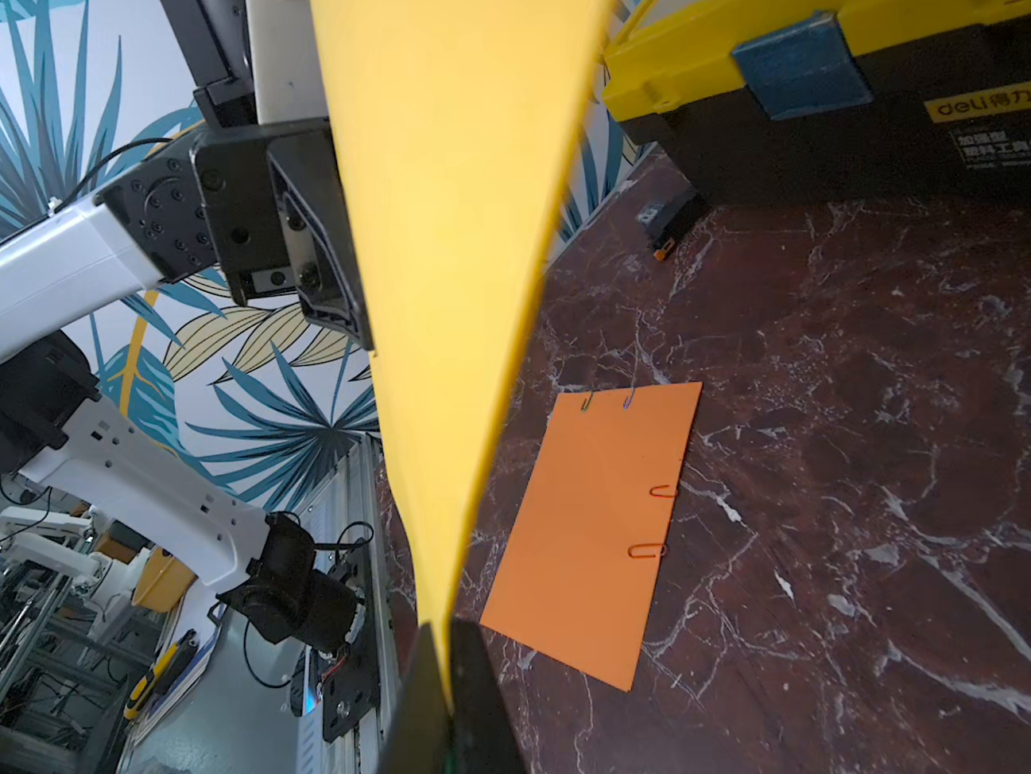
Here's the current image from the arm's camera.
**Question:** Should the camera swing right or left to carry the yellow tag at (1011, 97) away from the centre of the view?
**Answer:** left

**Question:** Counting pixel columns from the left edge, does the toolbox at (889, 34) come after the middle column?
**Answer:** yes

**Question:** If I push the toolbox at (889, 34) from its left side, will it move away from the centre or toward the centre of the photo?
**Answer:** away from the centre

